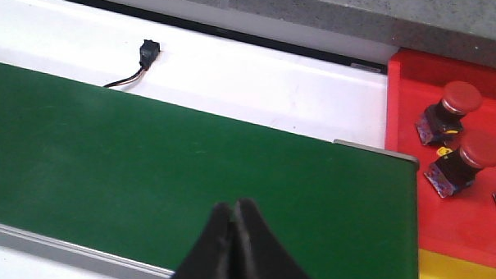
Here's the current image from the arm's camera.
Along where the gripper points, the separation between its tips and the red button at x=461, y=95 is 27.9 cm.
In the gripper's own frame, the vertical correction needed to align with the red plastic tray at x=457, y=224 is 15.9 cm down.
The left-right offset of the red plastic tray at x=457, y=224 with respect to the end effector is 21.7 cm right.
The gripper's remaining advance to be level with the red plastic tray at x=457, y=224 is 23.2 cm.
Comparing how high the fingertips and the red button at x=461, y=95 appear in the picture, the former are lower.
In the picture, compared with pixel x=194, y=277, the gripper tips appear higher.
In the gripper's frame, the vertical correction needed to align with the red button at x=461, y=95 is 4.3 cm down.
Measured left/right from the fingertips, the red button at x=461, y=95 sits 22.4 cm right.
